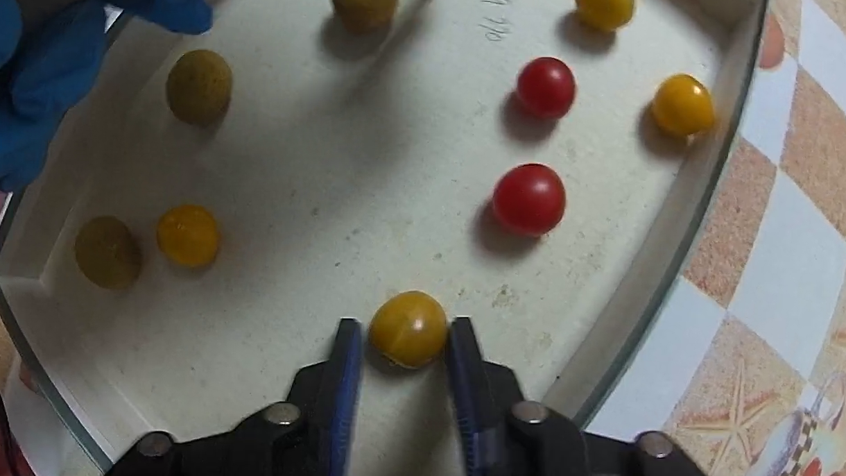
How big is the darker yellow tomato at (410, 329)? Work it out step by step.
Physical span: about 2.2 cm
Endpoints: (383, 357), (438, 302)
Span in the image = sqrt((438 - 383)^2 + (357 - 302)^2) = 78 px
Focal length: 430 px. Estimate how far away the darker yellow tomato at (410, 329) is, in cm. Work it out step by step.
Distance from the camera = focal length * physical span / span in the image = 430 * 2.2 / 78 = 12.1 cm
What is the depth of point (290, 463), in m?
0.066
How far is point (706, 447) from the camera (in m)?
0.111
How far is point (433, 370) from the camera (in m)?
0.127
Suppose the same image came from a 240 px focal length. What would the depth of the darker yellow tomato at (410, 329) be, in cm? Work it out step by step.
Distance from the camera = focal length * physical span / span in the image = 240 * 2.2 / 78 = 6.8 cm
